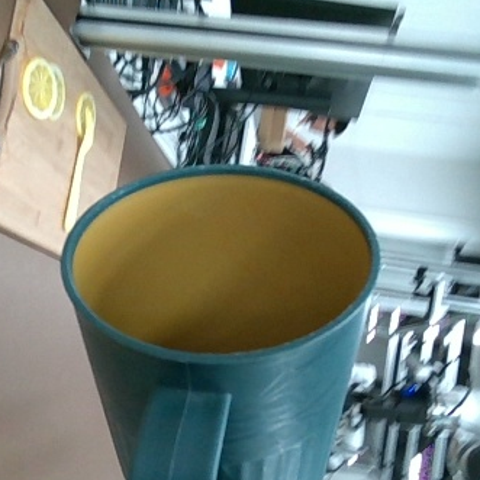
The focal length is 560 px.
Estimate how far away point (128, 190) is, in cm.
15.9
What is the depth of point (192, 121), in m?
1.303
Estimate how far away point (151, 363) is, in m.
0.122
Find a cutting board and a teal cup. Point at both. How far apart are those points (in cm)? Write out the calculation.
Cutting board: pixel (26, 179), depth ≈ 60.3 cm
Teal cup: pixel (219, 280), depth ≈ 18.6 cm
Gap across the image ≈ 24.7 cm
Depth gap = 60.3 − 18.6 = 41.7 cm
Distance = √(gap across the image² + depth gap²) = √(24.7² + 41.7²) = 48.5 cm
